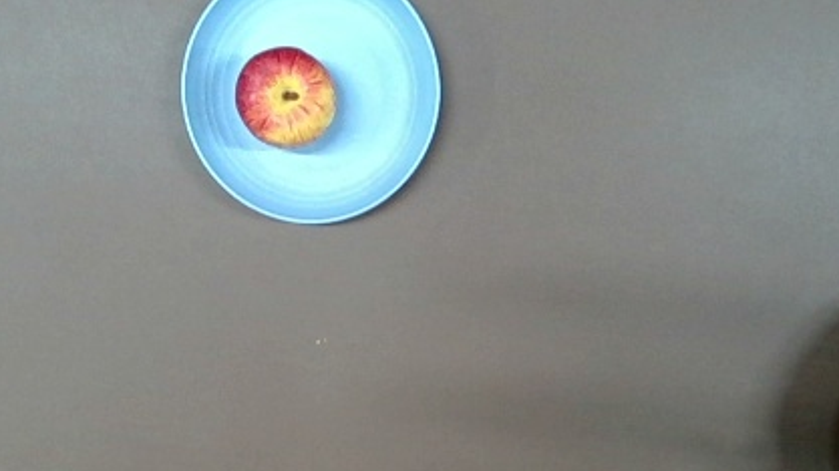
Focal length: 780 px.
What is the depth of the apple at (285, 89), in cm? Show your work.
Real size ≈ 7.1 cm
Edges: (285, 47), (285, 147)
Size in pixels = 147 - 47 = 100 px
Depth = focal length × real size / size in pixels = 780 × 7.1 / 100 = 55.4 cm
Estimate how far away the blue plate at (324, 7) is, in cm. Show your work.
Real size ≈ 19.9 cm
Edges: (182, 89), (439, 89)
Size in pixels = 439 - 182 = 257 px
Depth = focal length × real size / size in pixels = 780 × 19.9 / 257 = 60.4 cm
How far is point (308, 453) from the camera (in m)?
0.684
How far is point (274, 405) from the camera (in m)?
0.676
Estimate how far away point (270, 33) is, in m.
0.601
